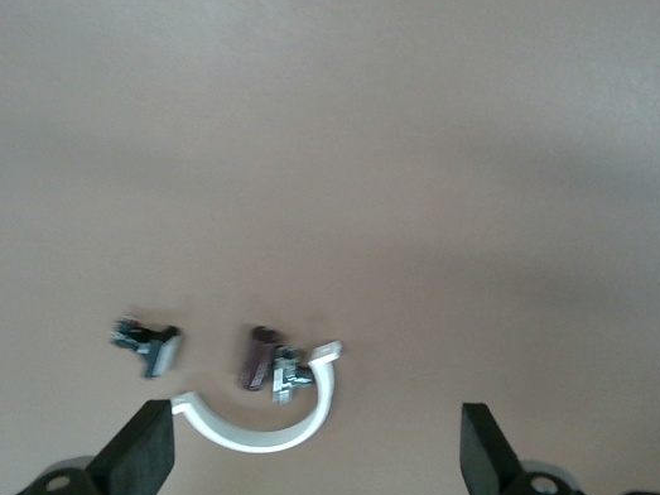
1. the depth at the surface at (x=383, y=392)? Answer in mm. Reply in plain English.
513 mm from the camera.
2. Which is closer to where the photo was taken from, the surface at (x=187, y=399) or the surface at (x=221, y=61)? Reply in plain English.
The surface at (x=221, y=61) is closest.
3. Not the pixel distance, the real one: how far is the surface at (x=279, y=145) from the surface at (x=424, y=332)? Answer in mm. Reply in plain English.
Just about 229 mm.
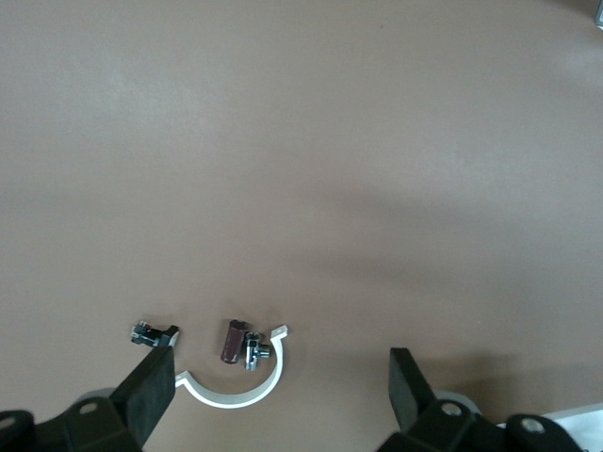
4. the depth at the surface at (x=496, y=193)? Answer in mm. Reply in plain English.
565 mm from the camera.
5. Which is closer to where the photo was taken from, the surface at (x=231, y=83) or the surface at (x=425, y=268)? Reply in plain English.
The surface at (x=231, y=83) is closest.
6. Not the pixel distance, the real one: how far is the surface at (x=232, y=192) from the surface at (x=532, y=338)? Answer in mm. Reply in plain English.
Just about 566 mm.
